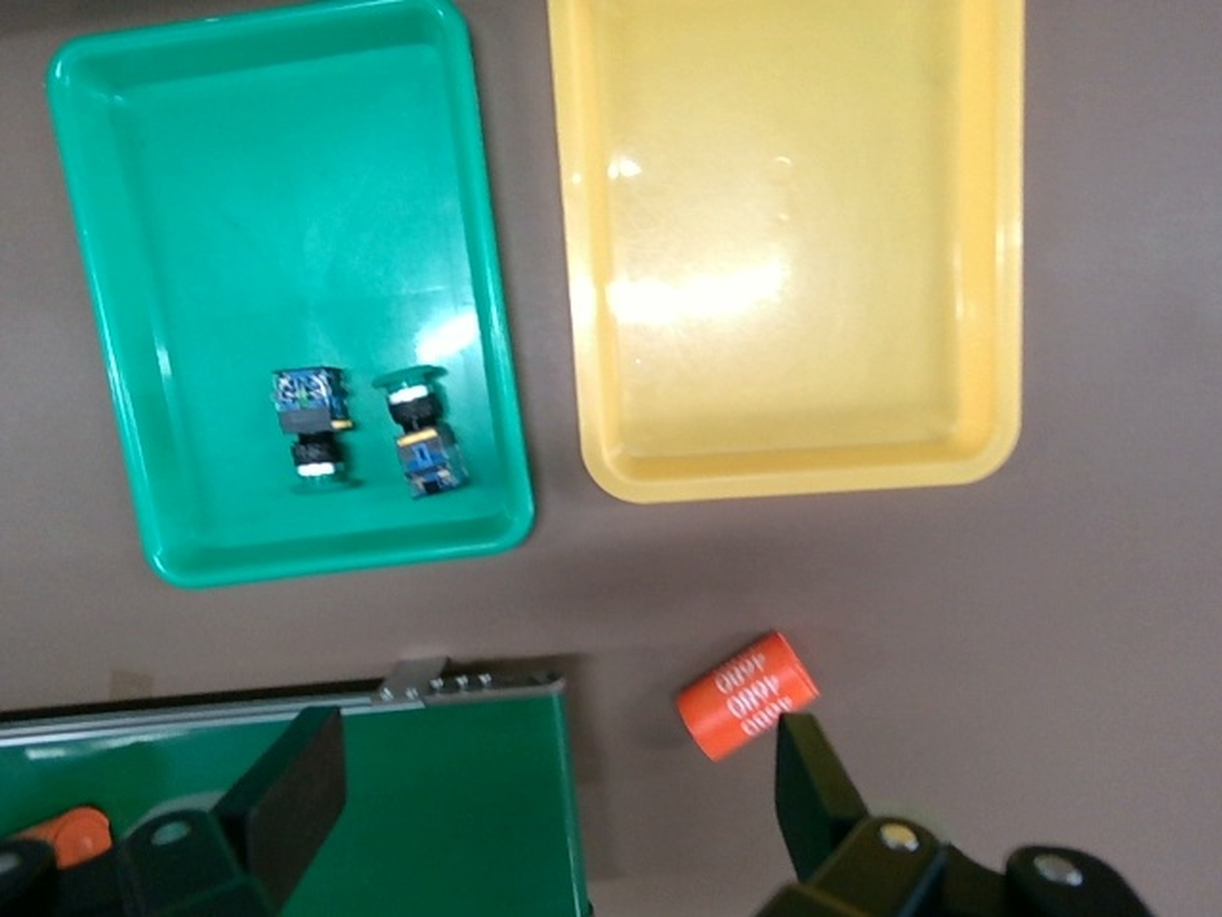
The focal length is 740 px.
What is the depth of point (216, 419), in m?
0.48
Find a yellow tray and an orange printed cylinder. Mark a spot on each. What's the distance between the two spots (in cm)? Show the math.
Yellow tray: at (795, 170), depth ≈ 44.9 cm
Orange printed cylinder: at (736, 705), depth ≈ 46.2 cm
Difference in the image plane ≈ 33.2 cm
Depth difference = 46.2 − 44.9 = 1.3 cm
Straight-line distance = √(difference in the image plane² + depth difference²) = √(33.2² + 1.3²) = 33.2 cm
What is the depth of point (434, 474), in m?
0.45
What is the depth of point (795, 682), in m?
0.46
